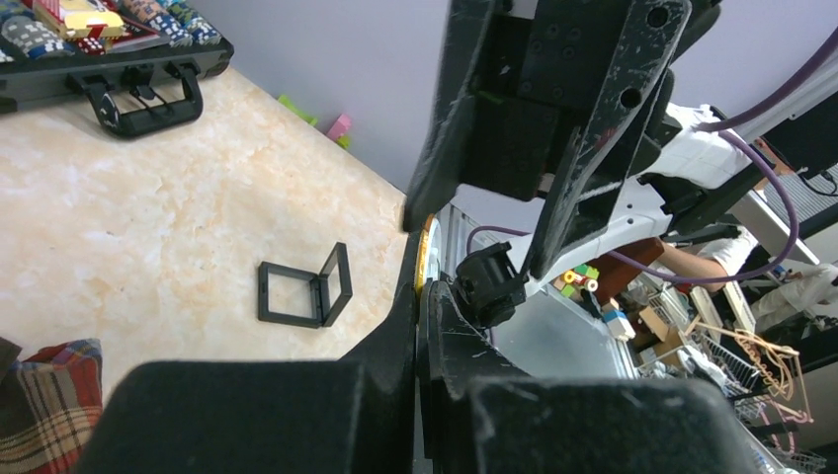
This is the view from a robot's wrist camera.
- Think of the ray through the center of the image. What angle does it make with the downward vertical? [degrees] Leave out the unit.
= 58
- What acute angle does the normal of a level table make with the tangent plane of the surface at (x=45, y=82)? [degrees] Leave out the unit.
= 3
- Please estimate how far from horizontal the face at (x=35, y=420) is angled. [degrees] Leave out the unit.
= 43
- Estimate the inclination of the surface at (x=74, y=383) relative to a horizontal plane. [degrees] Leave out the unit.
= 25
